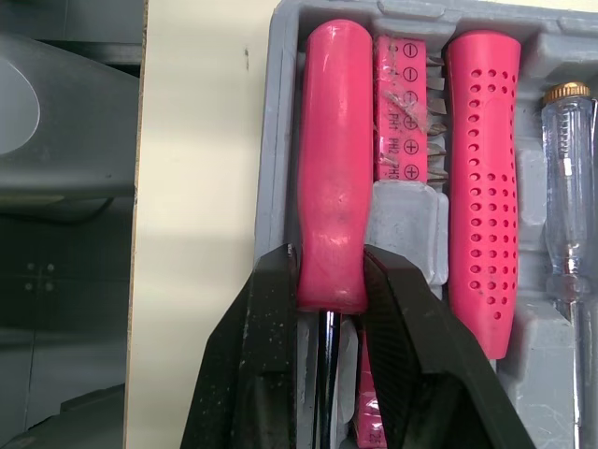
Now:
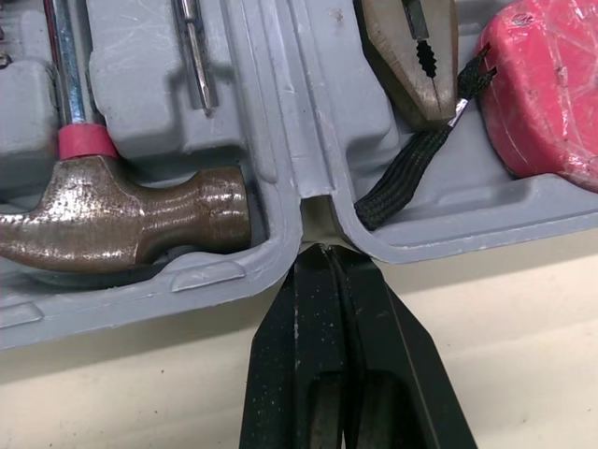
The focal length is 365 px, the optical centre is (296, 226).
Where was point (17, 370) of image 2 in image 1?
out of view
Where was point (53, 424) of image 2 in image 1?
out of view
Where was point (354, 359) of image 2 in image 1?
on the gripper
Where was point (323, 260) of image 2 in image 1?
on the gripper
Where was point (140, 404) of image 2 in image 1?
out of view
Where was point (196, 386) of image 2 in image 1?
out of view
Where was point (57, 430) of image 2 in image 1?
out of view
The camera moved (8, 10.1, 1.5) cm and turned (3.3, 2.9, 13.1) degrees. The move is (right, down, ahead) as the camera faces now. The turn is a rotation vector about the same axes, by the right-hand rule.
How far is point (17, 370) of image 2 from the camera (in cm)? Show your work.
Match in image 1: out of view, so can't triangulate
Estimated depth ≈ 9.3 cm
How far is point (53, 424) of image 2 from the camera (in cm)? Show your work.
Match in image 1: out of view, so can't triangulate
Estimated depth ≈ 9.2 cm
